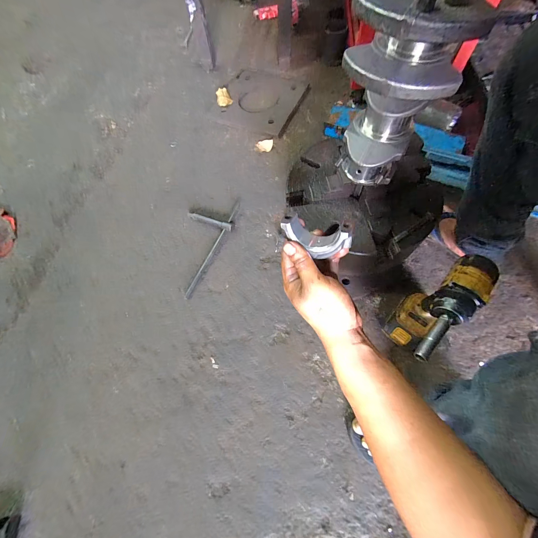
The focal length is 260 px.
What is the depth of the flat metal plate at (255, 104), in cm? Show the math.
Edge pixels: (219, 87), (298, 109)
True size parallel to the image plane ≈ 31.0 cm
Apparent size = √((298 - 219)² + (109 - 87)²) = 82 px
Distance = focal length × true size / apparent size = 260 × 31.0 / 82 = 98.3 cm
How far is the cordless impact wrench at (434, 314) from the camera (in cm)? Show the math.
Edge pixels: (399, 345), (489, 259)
True size parallel to the image plane ≈ 24.0 cm
Apparent size = √((489 - 399)² + (345 - 259)²) = 124 px
Distance = focal length × true size / apparent size = 260 × 24.0 / 124 = 50.3 cm
